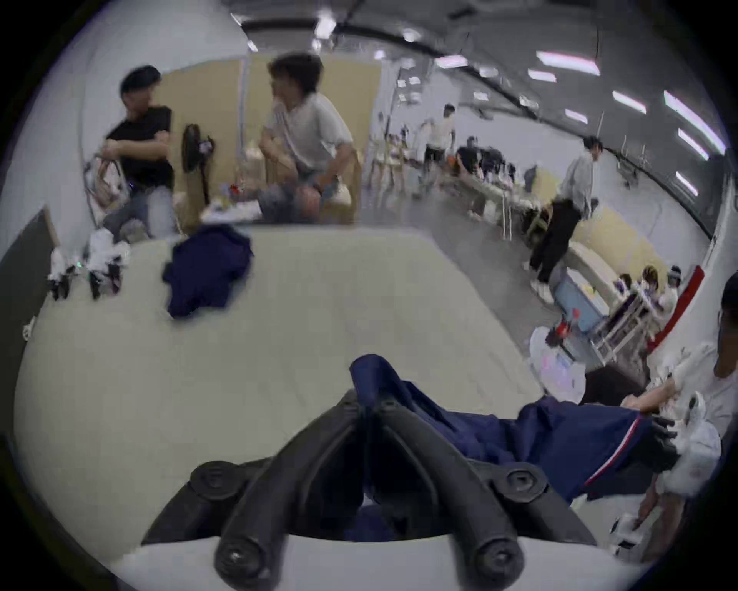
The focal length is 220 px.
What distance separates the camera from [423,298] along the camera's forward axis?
0.615 m

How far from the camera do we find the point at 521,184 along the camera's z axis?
85.39 inches

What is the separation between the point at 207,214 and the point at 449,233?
228.1cm

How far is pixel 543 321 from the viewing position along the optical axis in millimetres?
1474

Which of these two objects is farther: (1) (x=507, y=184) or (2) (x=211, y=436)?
(1) (x=507, y=184)

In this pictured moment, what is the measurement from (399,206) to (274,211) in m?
2.023

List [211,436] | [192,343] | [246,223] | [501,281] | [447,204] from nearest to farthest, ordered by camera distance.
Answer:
[211,436]
[192,343]
[246,223]
[501,281]
[447,204]

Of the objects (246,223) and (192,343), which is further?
(246,223)

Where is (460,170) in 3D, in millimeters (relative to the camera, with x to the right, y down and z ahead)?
(1797, -2485, 3600)

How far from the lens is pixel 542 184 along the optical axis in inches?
139.63

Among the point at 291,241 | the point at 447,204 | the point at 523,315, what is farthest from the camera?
the point at 447,204

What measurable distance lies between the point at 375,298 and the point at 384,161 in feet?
8.956

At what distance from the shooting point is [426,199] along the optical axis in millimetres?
3133

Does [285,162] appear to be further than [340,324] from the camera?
Yes

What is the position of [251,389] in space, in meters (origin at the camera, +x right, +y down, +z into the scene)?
(-0.215, 0.171, 0.340)

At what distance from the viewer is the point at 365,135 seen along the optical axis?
1.392m

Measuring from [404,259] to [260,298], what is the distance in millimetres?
485

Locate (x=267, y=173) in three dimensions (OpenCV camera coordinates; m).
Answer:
(-0.563, -0.680, 1.004)

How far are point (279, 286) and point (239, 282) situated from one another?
0.379 feet

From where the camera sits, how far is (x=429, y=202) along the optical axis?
3067 millimetres

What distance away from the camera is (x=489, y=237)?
2.563m

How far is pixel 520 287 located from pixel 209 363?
89.61 inches

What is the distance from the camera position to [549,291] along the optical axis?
167.7 cm
